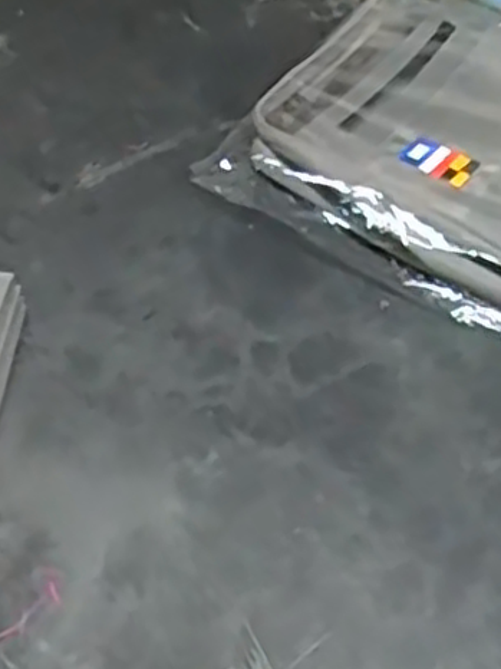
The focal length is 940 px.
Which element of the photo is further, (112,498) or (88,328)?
(88,328)

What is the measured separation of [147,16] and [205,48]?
62mm

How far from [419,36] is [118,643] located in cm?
47.3

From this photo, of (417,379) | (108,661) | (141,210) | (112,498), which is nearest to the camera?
(108,661)

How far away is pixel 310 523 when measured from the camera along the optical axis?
496 mm

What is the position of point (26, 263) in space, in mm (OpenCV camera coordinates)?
(-143, -45, 594)

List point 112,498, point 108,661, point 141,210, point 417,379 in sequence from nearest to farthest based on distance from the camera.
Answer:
point 108,661 < point 112,498 < point 417,379 < point 141,210

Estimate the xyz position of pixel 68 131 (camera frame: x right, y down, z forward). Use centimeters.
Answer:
(-12.9, -14.4, 65.6)

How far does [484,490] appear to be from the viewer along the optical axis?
1.697 ft

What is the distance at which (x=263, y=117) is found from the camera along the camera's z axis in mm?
631

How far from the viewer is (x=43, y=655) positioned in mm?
447

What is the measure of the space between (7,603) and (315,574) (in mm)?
152

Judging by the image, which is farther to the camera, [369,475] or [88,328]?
[88,328]

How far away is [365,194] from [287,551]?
0.743 ft

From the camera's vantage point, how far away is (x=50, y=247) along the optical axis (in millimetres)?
603

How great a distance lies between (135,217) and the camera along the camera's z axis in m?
0.622

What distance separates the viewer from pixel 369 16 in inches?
27.59

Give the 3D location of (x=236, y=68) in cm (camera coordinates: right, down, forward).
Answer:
(-1.1, -20.7, 71.9)

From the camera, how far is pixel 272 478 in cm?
51.1

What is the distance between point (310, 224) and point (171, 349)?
0.119 meters

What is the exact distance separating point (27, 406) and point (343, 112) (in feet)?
0.964

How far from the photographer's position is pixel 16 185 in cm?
62.2

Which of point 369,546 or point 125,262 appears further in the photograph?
point 125,262
